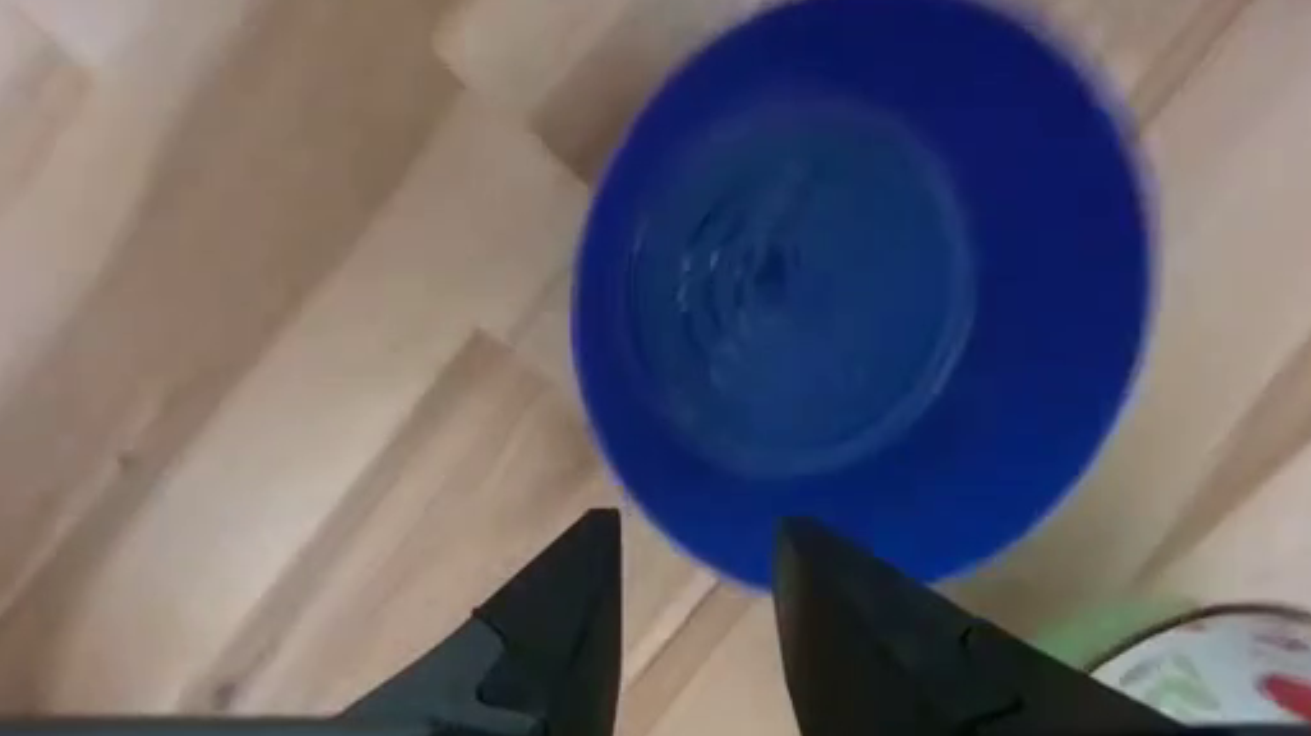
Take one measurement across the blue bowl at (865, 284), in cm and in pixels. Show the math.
Physical size ≈ 12.0 cm
Edges: (577, 292), (1149, 274)
Size in the image = sqrt((1149 - 577)^2 + (292 - 274)^2) = 572 px
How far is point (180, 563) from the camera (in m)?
0.190
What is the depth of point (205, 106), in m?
0.170
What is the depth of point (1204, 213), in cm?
22.7
